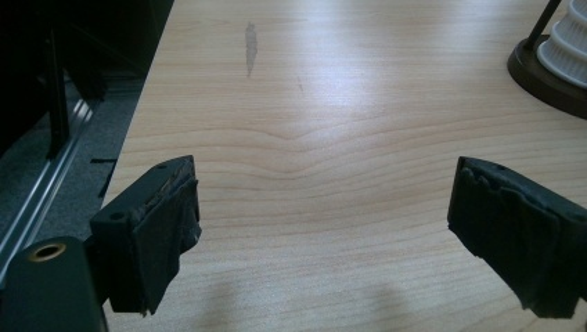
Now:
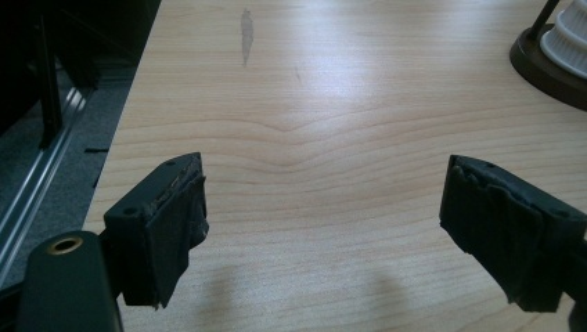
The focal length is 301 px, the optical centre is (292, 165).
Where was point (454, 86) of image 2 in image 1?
[453, 95]
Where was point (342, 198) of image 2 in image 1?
[344, 204]
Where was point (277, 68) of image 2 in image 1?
[280, 79]
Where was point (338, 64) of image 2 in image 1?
[339, 74]
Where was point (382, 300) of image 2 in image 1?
[383, 303]
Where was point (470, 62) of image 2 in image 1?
[468, 72]
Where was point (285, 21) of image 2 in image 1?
[288, 34]
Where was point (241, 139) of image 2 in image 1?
[245, 146]
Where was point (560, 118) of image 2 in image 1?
[558, 125]
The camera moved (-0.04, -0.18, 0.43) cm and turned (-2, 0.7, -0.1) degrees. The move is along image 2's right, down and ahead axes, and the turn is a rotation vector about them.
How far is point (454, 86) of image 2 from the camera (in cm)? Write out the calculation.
Same point in image 1: (453, 95)
Lens distortion: small
Without the rotation = (453, 95) rotated by (2, -0.7, 0.1) degrees = (450, 85)
Shift in x = 450 - 454 = -4 px, too small to triangulate
Estimated depth ≈ 20.0 cm
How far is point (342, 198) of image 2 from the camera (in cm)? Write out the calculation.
Same point in image 1: (344, 204)
Lens distortion: small
Without the rotation = (344, 204) rotated by (2, -0.7, 0.1) degrees = (340, 193)
Shift in y = 193 - 198 = -5 px, too small to triangulate
Estimated depth ≈ 13.8 cm
